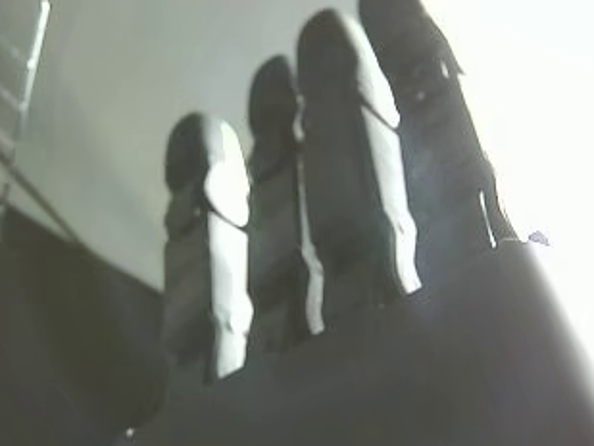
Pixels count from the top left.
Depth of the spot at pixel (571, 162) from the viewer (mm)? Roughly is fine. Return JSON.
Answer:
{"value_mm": 377}
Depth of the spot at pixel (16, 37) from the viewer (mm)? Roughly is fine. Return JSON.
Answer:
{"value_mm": 424}
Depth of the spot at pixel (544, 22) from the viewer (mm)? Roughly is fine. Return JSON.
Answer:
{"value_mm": 338}
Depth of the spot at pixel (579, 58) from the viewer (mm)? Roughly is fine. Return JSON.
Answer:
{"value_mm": 343}
